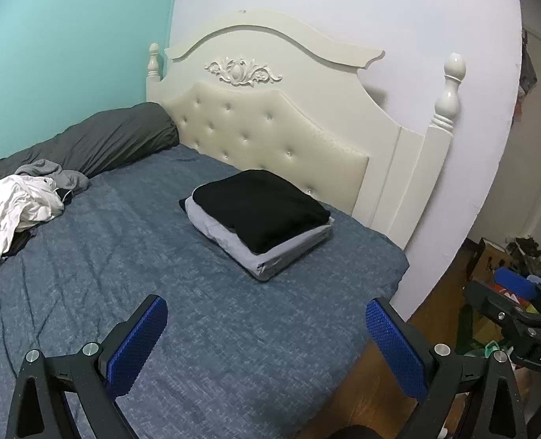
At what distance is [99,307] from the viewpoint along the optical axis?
15.42 inches

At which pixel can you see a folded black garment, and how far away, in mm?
(261,208), 510 mm

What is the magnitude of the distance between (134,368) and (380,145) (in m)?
0.661

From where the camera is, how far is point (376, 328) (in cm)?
10.3

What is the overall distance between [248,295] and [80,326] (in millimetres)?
367

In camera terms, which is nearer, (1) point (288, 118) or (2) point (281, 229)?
(2) point (281, 229)

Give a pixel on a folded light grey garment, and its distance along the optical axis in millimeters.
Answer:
[285,252], 485 millimeters

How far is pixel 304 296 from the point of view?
1.556ft

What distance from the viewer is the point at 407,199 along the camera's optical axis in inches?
22.73

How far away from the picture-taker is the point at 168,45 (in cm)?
102.5

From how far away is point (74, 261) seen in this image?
46.8 cm

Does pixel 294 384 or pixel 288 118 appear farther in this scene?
pixel 288 118

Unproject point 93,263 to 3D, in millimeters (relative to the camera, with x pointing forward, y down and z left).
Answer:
(479, 106, 439)

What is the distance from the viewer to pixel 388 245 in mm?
618

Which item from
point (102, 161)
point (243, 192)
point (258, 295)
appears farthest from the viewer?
point (102, 161)

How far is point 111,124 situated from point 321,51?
85.4 centimetres

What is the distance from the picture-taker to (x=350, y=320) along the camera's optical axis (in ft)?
1.411

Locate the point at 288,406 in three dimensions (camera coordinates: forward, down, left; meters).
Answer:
(0.286, 0.283, -0.029)

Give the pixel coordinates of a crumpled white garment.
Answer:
(23,208)
